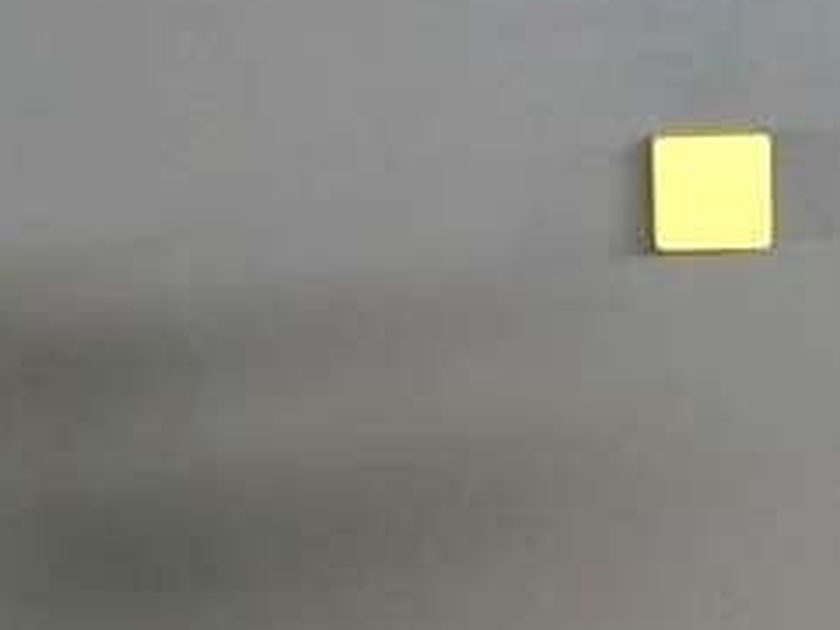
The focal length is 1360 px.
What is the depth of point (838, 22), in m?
0.625
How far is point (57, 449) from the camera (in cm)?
65.4
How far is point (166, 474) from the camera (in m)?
0.655
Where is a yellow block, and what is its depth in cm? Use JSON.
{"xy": [708, 176], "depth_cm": 60.3}
